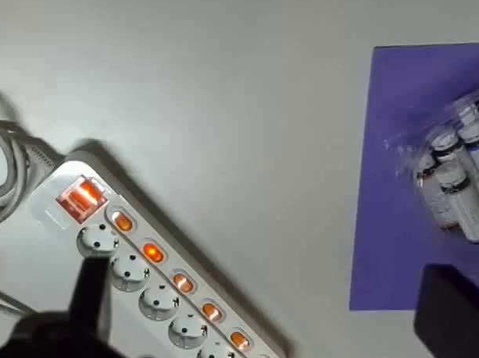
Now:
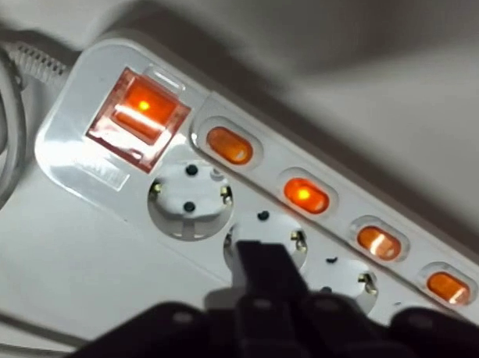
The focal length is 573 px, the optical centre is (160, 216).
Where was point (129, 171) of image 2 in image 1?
[71, 220]
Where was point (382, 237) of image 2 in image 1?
[184, 280]
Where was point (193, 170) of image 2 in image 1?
[103, 227]
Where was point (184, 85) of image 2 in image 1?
[107, 188]
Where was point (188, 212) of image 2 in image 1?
[96, 247]
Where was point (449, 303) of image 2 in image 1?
[210, 319]
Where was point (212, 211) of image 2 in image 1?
[107, 249]
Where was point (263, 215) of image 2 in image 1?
[132, 257]
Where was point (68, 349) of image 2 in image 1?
[10, 305]
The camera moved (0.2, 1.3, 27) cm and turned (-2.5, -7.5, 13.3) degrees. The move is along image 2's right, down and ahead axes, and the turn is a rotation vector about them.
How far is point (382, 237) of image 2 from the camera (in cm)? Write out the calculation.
In image 1: (184, 280)
Lens distortion: small
Corrected for the turn = (184, 280) rotated by (2.5, 7.5, -13.3) degrees = (271, 240)
Disparity in x = 271 - 382 = -111 px
Pixels from centre = 271 - 160 = 111 px
Depth = (focal length * move right - pixels from centre * move ahead) / disparity = (573 * 0.2 - 111 * 27) / (-111) = (114.6 - 2997) / (-111) = -2882.4 / (-111) = 26.0 cm
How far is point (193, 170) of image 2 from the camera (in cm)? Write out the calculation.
In image 1: (103, 227)
Lens distortion: small
Corrected for the turn = (103, 227) rotated by (2.5, 7.5, -13.3) degrees = (179, 206)
Disparity in y = 206 - 170 = 36 px
Pixels from centre = 206 - 216 = -10 px
Depth = (focal length * move down - pixels from centre * move ahead) / disparity = (573 * 1.3 - (-10) * 27) / 36 = (744.9 - (-270)) / 36 = 1014.9 / 36 = 28.2 cm
